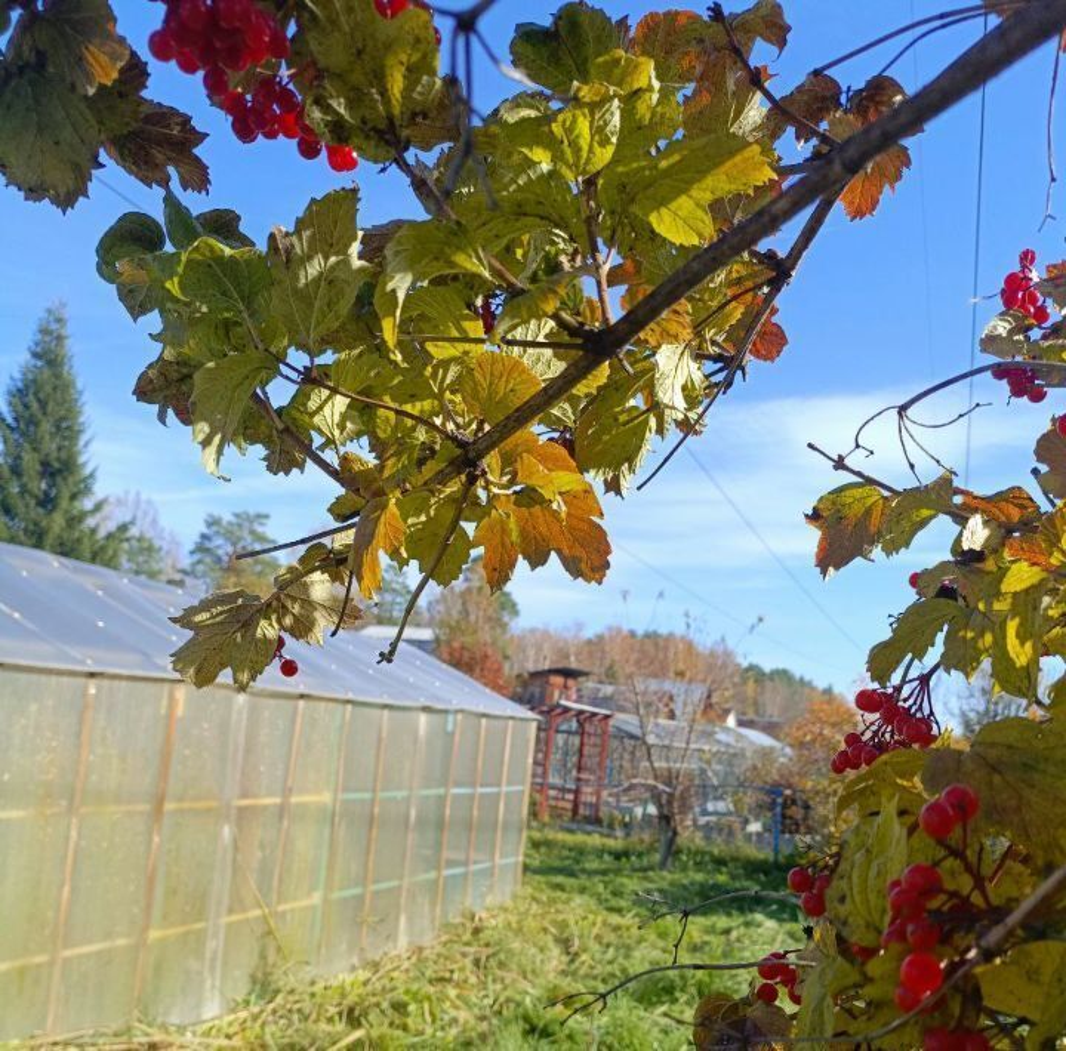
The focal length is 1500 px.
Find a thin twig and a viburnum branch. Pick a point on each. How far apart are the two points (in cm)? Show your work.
Thin twig: pixel (427, 576), depth ≈ 79.7 cm
Viburnum branch: pixel (755, 323), depth ≈ 84.6 cm
Difference across the image ≈ 23.0 cm
Depth difference = 84.6 − 79.7 = 4.9 cm
Straight-line distance = √(difference across the image² + depth difference²) = √(23.0² + 4.9²) = 23.5 cm
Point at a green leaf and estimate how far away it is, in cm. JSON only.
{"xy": [317, 270], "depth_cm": 76.1}
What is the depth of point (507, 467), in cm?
81.7
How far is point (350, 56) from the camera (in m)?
0.725
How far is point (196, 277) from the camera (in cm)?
76.2
